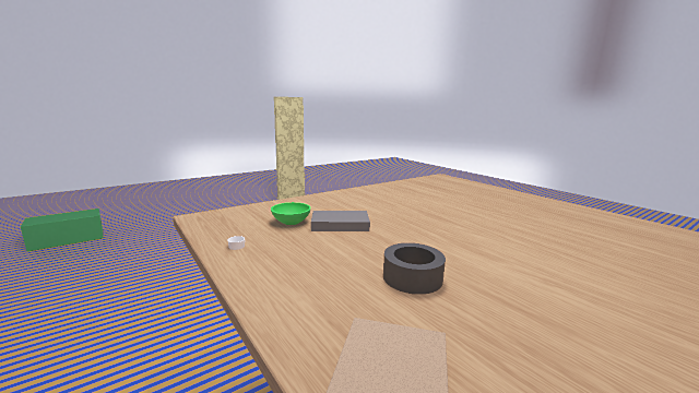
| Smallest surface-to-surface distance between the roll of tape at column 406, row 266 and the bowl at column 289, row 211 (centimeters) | 29.1 |
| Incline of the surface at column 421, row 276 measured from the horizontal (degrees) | 90 |
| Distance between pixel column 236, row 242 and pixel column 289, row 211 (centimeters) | 23.1 |
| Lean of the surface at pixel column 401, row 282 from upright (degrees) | 0 |
